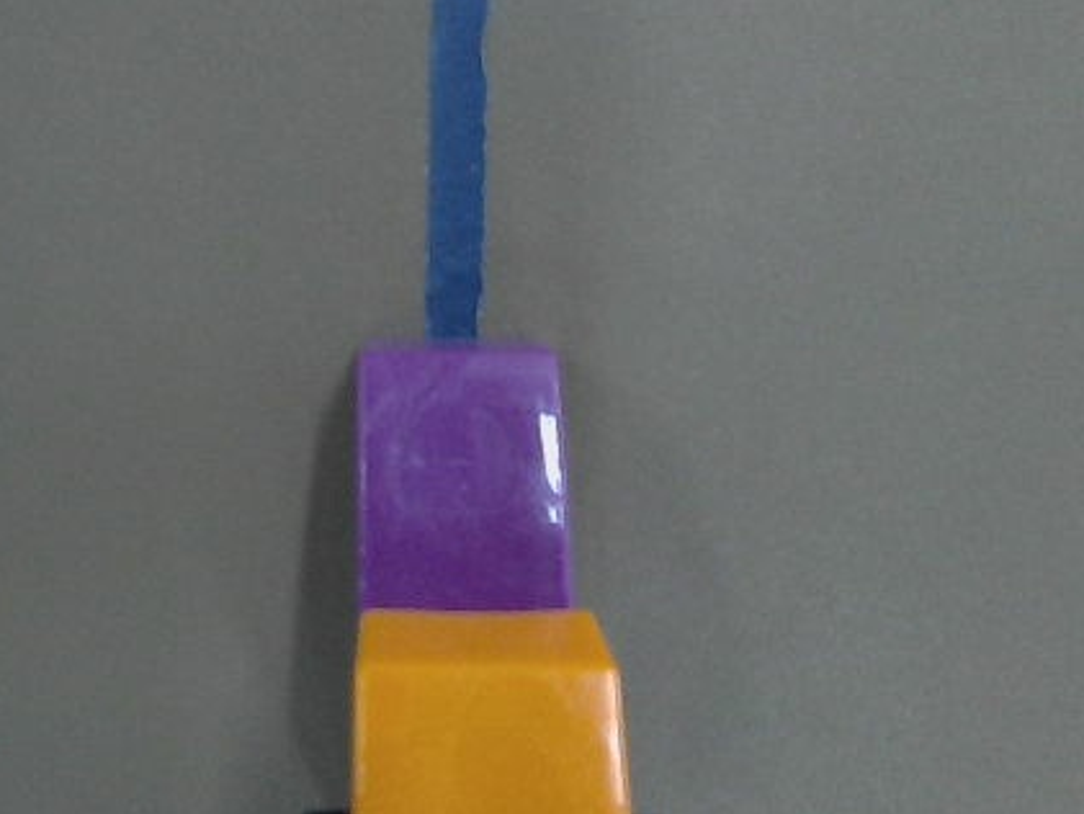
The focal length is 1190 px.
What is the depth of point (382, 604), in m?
0.178
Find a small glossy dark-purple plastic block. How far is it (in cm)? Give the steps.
Location: (462, 421)
Opposite edges: (361, 477), (565, 477)
Size in the image = 565 - 361 = 204 px
True size ≈ 3.1 cm
Distance from the camera = focal length × true size / size in the image = 1190 × 3.1 / 204 = 18.1 cm
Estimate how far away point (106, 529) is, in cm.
20.5
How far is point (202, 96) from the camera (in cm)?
20.4
